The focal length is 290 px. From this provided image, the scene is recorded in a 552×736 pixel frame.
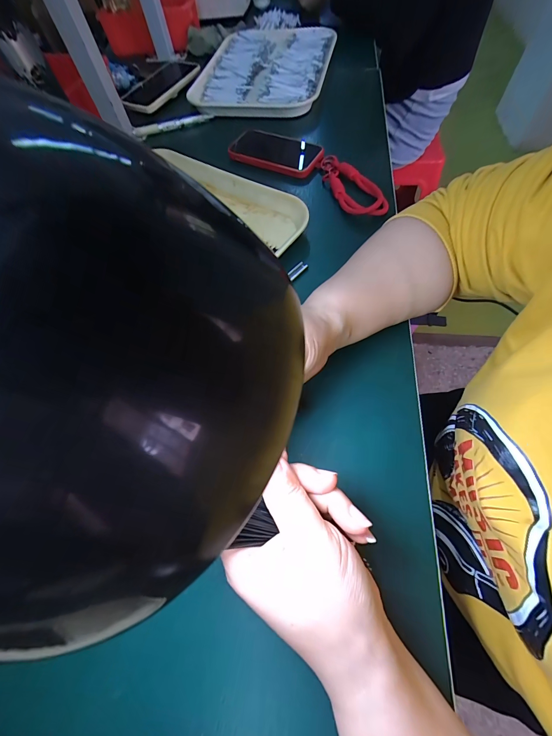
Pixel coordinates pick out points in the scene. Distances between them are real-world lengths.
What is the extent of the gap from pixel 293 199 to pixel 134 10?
0.66 meters

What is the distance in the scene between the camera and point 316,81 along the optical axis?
1.684ft

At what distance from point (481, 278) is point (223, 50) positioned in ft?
2.33

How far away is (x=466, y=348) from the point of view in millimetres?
1125

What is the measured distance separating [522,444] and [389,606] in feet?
0.43

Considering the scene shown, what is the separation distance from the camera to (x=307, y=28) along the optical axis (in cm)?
59.4

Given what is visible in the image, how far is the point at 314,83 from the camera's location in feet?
1.67

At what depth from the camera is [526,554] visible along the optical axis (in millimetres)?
152

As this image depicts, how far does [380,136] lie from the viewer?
777 millimetres

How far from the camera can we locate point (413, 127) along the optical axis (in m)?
0.83

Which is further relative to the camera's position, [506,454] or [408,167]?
[408,167]

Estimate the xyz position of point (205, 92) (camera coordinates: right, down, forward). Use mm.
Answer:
(-128, -501, 530)

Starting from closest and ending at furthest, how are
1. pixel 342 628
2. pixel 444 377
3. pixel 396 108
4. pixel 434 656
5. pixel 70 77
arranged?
1. pixel 342 628
2. pixel 434 656
3. pixel 70 77
4. pixel 396 108
5. pixel 444 377

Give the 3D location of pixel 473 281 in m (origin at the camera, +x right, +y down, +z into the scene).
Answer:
(0.177, -0.077, 0.261)

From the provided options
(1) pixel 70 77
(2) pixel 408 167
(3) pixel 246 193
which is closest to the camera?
(3) pixel 246 193

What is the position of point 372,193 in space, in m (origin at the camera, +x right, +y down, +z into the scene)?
(0.124, -0.226, 0.377)

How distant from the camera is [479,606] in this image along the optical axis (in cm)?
23.4

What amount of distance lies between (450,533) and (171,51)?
1018 mm

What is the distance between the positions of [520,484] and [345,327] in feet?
0.46

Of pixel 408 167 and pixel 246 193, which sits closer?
pixel 246 193

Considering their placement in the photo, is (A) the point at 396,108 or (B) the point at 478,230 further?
(A) the point at 396,108

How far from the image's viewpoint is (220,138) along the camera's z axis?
19.97 inches

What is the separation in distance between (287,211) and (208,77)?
1.364 feet
